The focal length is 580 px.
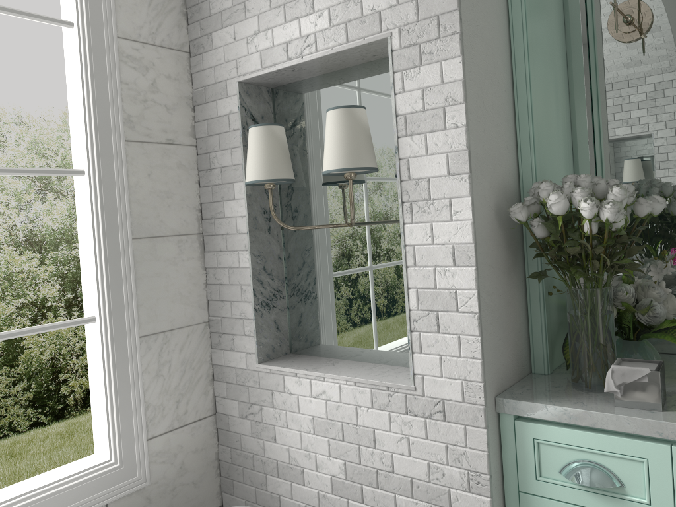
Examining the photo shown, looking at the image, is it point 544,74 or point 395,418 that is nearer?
point 395,418

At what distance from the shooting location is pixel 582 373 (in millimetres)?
1721

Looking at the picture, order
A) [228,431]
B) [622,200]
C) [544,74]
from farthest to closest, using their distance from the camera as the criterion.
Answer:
[228,431] → [544,74] → [622,200]

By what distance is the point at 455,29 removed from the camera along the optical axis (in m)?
1.67

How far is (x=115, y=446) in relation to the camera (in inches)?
81.7

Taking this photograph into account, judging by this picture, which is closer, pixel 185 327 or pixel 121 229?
pixel 121 229

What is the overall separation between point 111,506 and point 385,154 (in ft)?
5.16

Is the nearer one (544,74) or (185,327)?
(544,74)

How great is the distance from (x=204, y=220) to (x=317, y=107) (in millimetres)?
662

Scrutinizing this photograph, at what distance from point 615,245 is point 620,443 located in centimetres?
54

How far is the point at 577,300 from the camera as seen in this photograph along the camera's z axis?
172cm

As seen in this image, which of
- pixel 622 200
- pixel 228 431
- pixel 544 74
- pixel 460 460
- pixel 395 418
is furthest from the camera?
pixel 228 431

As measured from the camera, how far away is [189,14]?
7.87 feet

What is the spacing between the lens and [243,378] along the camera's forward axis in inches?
91.0

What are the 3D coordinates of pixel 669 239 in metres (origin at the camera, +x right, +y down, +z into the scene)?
(1.17, 0.04, 2.07)

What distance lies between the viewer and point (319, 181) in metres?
2.25

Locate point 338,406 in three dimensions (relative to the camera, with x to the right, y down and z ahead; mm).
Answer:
(1, 612, 2018)

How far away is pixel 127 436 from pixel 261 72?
4.62 feet

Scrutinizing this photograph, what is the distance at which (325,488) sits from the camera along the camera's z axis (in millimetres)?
2076

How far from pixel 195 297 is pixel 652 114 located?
185 cm

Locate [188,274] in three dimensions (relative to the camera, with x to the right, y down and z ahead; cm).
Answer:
(-60, 19, 236)

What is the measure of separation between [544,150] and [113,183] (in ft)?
5.00

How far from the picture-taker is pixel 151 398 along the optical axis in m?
2.20
